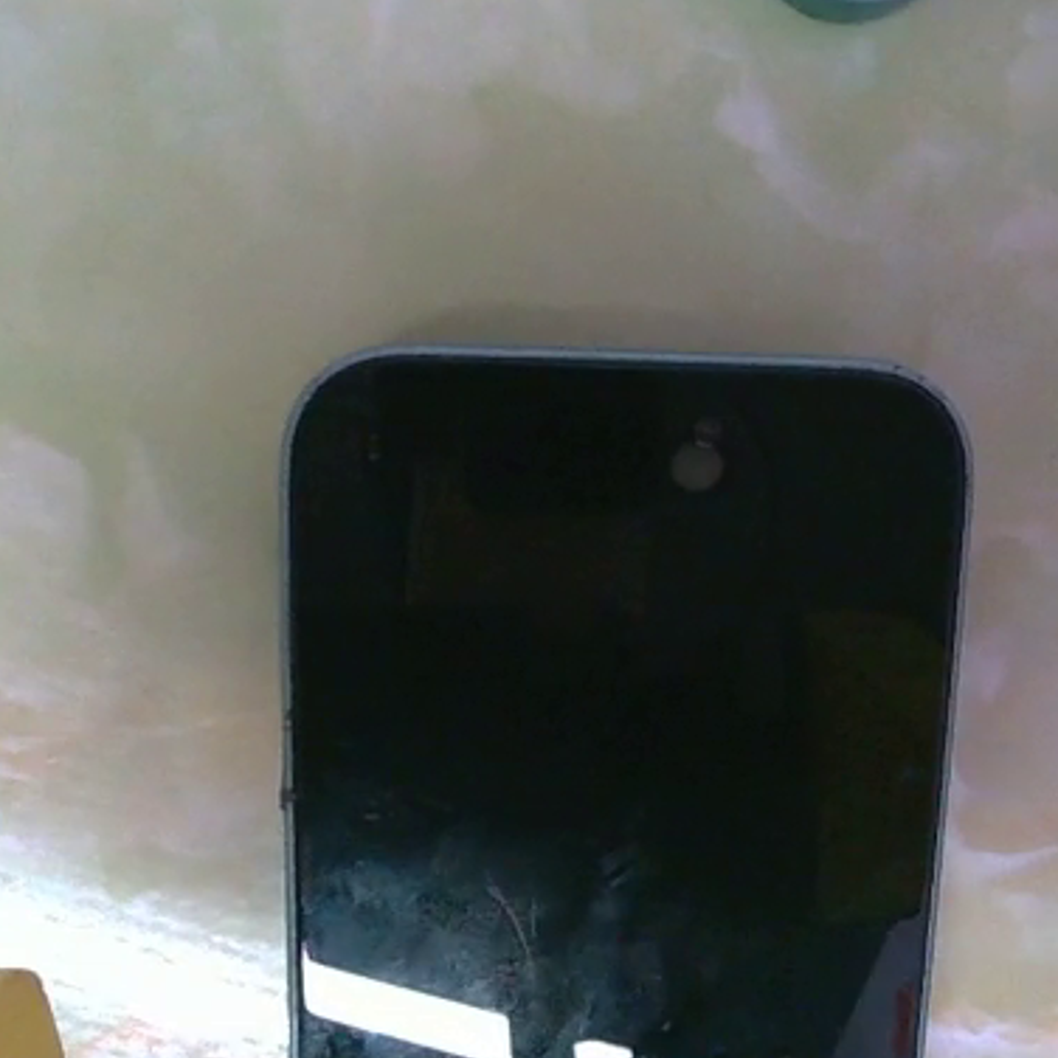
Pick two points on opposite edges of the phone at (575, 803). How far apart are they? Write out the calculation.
Actual size: about 7.4 cm
Edges: (282, 803), (944, 803)
Size in pixels = 944 - 282 = 662 px
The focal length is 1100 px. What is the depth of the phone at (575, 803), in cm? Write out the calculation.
Distance = focal length * actual size / size in pixels = 1100 * 7.4 / 662 = 12.3 cm
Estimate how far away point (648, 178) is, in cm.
11.8
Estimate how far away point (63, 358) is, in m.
0.12
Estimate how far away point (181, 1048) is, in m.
0.13
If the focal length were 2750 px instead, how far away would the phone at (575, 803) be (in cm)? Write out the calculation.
Distance = focal length * actual size / size in pixels = 2750 * 7.4 / 662 = 30.7 cm
